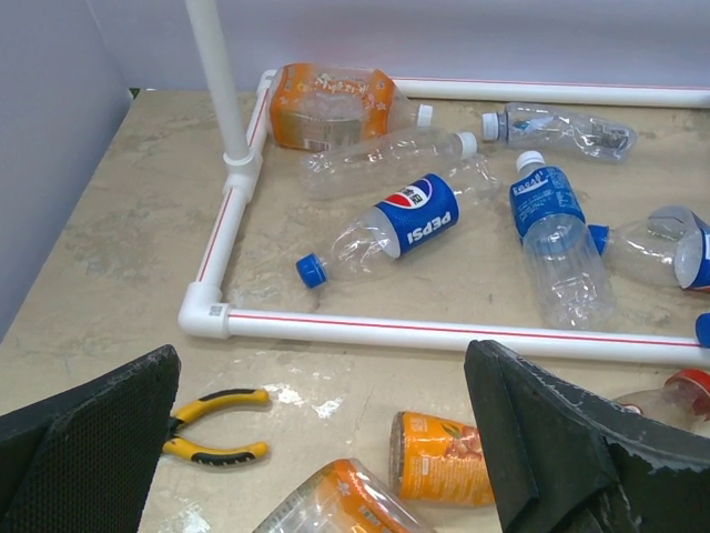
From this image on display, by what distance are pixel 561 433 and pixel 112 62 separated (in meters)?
0.758

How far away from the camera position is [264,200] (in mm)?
559

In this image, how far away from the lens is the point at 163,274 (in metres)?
0.501

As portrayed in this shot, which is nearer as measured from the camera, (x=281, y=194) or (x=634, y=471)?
(x=634, y=471)

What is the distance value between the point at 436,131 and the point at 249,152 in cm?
21.8

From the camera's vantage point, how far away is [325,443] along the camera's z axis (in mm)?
399

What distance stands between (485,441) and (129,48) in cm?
72.0

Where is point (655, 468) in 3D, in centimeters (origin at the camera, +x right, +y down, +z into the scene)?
(3.9, 2.6, 6.1)

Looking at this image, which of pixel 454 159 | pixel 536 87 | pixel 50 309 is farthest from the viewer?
pixel 536 87

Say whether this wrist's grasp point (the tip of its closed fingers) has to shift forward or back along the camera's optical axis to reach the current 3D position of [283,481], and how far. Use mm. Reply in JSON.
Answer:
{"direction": "forward", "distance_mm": 233}

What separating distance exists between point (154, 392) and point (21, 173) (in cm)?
49.7

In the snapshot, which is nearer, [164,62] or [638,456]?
[638,456]

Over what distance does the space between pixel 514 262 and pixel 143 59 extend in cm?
57.0

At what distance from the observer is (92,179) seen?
588 millimetres

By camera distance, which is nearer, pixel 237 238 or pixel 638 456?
pixel 638 456

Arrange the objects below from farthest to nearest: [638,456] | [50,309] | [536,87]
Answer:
[536,87]
[50,309]
[638,456]

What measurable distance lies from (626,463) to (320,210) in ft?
1.624

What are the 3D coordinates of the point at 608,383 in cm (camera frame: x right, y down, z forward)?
(22.5, 10.4, 42.2)

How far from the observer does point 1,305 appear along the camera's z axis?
47.8cm

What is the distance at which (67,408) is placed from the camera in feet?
0.295

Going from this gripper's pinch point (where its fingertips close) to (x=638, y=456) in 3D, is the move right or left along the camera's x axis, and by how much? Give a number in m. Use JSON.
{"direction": "right", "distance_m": 0.046}

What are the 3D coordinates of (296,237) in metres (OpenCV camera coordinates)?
(-0.064, -0.032, 0.527)

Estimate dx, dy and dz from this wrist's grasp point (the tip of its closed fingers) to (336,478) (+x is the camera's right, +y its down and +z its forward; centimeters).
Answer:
(-0.5, 11.8, 17.5)

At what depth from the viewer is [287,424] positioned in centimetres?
40.8

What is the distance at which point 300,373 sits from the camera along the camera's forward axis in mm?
434

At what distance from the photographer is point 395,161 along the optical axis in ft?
1.780

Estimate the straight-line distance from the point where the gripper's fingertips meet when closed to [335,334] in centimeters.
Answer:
28.9
